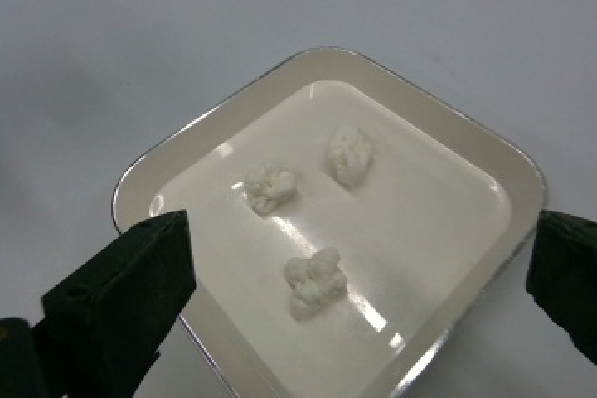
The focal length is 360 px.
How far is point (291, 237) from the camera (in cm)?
16.2
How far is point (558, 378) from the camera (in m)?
0.128
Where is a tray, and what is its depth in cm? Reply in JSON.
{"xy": [428, 228], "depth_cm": 16.0}
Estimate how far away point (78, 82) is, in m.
0.236
